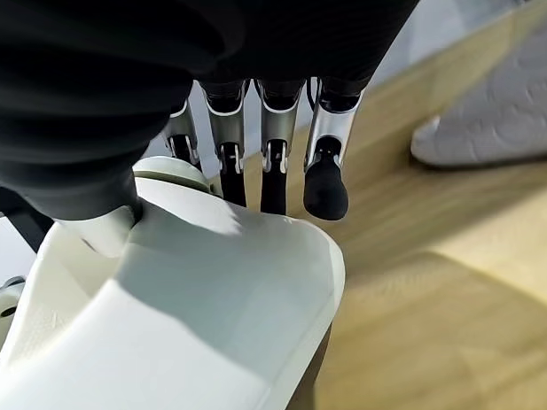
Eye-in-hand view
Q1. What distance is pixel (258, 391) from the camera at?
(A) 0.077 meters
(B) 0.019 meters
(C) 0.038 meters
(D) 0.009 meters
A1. A

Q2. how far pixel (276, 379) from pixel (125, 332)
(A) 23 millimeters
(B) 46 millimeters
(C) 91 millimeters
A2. B

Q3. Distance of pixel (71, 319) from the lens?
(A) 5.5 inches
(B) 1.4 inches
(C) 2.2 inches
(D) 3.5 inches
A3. D

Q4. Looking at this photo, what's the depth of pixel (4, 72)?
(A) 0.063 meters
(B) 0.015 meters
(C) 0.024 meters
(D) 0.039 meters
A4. D

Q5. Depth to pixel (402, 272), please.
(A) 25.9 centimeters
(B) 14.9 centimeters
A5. B

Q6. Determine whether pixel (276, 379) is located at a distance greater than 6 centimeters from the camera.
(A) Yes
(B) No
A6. A

